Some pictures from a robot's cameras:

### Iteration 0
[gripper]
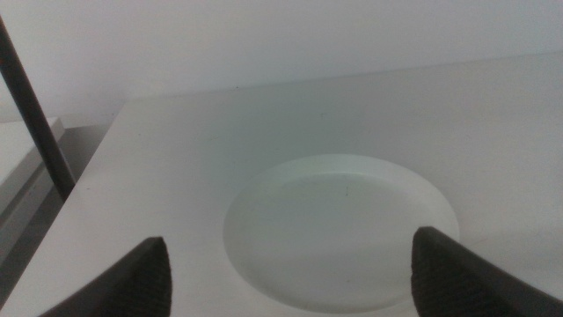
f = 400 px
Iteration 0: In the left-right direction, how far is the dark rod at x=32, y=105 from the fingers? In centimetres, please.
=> left 23.7

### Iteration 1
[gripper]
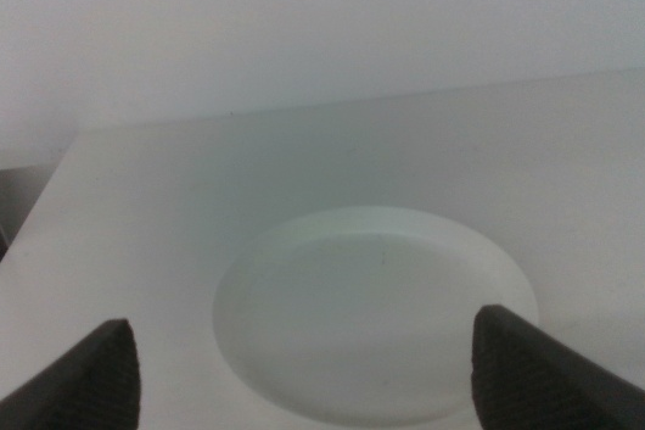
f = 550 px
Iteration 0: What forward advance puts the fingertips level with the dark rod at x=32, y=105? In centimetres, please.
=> 26.8
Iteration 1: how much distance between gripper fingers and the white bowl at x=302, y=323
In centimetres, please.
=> 22.0
